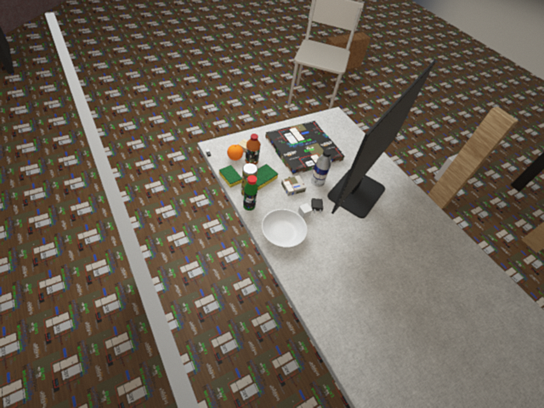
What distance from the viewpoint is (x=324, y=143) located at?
4.824 feet

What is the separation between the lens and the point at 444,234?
4.179ft

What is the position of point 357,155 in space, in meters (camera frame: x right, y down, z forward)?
(0.228, -0.128, 0.902)

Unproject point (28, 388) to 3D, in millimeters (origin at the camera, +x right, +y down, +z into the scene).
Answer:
(-1125, 854, 1562)

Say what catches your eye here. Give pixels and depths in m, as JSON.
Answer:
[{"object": "monitor", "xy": [371, 142], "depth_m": 0.940}, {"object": "box", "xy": [302, 146], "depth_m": 1.439}, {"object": "sponge", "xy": [265, 176], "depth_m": 1.308}]

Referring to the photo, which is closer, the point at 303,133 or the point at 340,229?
the point at 340,229

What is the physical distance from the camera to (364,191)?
1347mm

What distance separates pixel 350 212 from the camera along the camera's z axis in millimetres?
1277

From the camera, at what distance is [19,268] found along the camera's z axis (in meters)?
1.909

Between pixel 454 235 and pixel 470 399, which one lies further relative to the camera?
pixel 454 235

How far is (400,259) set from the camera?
46.38 inches

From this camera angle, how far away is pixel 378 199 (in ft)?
4.375

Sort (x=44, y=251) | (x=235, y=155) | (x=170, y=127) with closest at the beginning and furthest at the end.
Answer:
(x=235, y=155)
(x=44, y=251)
(x=170, y=127)

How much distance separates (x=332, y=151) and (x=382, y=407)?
940 mm

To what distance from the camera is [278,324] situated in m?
1.891

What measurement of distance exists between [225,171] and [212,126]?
1.693 meters

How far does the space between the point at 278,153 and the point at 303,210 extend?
1.055ft

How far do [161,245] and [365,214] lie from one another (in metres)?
1.356
